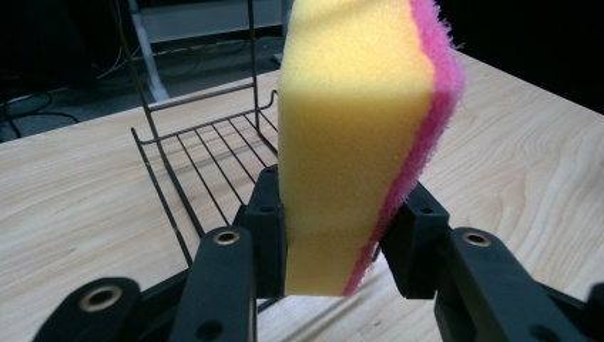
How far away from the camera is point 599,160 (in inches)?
14.10

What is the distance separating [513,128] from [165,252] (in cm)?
42.4

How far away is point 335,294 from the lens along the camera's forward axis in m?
0.108

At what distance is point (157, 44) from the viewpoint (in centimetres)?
170.6

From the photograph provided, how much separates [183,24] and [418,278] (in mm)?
1582

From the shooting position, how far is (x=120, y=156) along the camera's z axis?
31.8 cm

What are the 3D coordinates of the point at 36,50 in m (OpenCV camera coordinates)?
(-1.084, -0.492, 1.251)

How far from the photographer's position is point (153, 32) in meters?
1.341

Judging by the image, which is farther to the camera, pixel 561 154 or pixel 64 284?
pixel 561 154

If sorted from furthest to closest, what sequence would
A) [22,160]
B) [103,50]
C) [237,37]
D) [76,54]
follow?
[237,37] > [103,50] > [76,54] > [22,160]

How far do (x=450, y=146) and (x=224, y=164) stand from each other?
10.17 inches

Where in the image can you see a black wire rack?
[207, 151]

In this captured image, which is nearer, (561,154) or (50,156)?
(50,156)

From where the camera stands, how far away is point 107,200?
278 millimetres

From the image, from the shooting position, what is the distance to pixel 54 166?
11.91 inches

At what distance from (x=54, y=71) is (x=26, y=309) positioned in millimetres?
1494

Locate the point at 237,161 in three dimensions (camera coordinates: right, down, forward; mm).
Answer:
(-68, -10, 322)

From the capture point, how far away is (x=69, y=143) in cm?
32.8
